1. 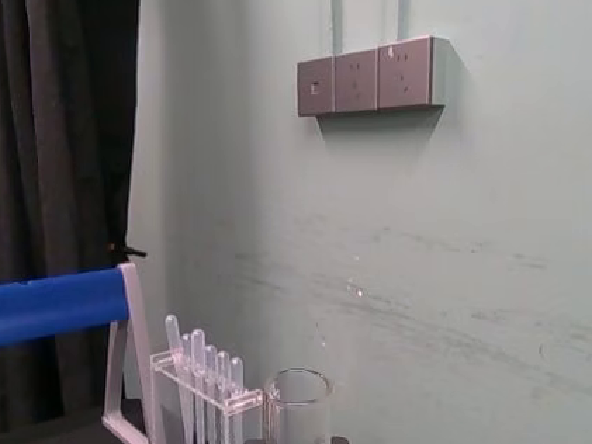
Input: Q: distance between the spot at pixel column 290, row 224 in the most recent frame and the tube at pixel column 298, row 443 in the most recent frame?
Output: 35.3 inches
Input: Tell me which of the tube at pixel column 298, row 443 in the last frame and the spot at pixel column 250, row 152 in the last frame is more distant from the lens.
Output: the spot at pixel column 250, row 152 in the last frame
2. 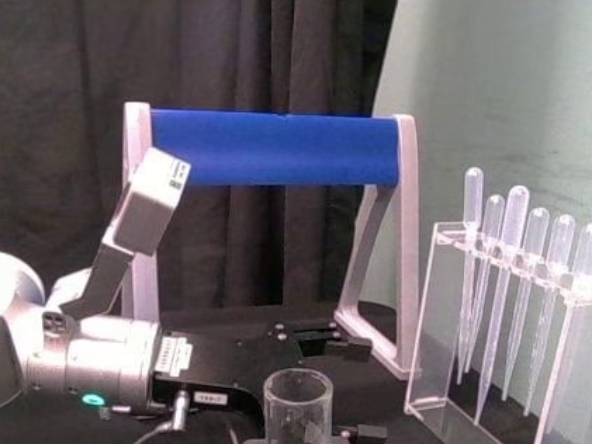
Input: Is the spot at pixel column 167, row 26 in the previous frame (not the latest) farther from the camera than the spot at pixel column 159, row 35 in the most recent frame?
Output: yep
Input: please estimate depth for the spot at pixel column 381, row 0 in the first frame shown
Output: 33.0 inches
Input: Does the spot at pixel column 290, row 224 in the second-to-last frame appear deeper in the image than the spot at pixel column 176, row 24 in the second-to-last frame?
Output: nope
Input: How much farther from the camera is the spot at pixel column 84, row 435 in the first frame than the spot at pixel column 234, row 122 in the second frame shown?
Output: 11.0 inches
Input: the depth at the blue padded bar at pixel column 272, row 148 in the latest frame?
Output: 21.2 inches
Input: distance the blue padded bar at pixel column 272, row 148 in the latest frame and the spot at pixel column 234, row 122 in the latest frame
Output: 1.7 inches
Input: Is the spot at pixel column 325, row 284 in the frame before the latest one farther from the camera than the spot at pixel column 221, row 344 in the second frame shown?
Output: yep
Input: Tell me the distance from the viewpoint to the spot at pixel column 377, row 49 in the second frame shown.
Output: 45.0 inches
